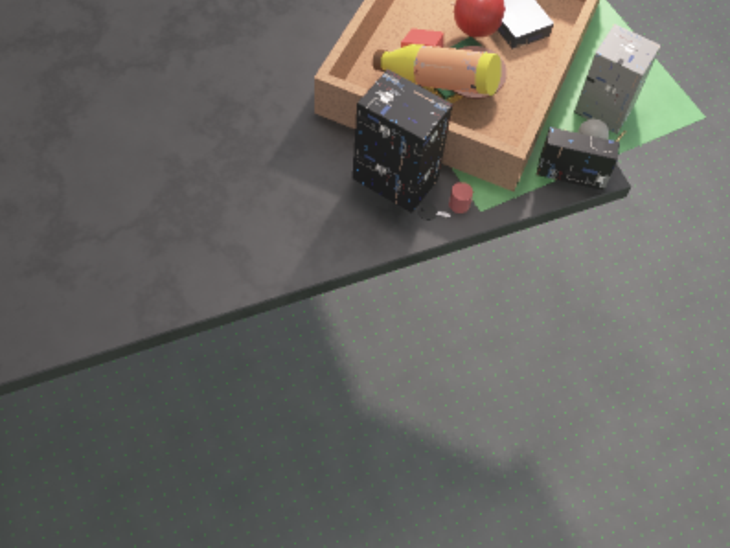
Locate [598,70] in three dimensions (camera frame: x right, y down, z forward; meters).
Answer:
(0.315, -0.274, 1.279)

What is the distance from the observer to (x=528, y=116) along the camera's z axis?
4.451 ft

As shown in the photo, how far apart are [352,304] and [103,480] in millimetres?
588

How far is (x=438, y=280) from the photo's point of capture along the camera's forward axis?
6.744 ft

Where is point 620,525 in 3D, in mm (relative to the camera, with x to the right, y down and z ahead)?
(478, 469, 1818)

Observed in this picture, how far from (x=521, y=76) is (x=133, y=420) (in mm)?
1001

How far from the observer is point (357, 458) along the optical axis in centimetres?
185.8

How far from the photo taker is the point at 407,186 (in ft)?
4.030

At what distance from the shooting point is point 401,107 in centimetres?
115.3

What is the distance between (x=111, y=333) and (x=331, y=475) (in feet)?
2.550

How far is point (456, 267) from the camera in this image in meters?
2.073

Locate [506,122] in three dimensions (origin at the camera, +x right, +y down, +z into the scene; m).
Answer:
(0.200, -0.214, 1.350)

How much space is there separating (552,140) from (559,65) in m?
0.131

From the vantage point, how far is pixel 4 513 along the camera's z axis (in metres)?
1.779

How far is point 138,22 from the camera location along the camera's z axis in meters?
1.412

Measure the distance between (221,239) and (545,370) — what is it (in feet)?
3.091

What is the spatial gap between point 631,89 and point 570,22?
0.230 metres

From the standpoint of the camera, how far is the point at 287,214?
126.2 centimetres
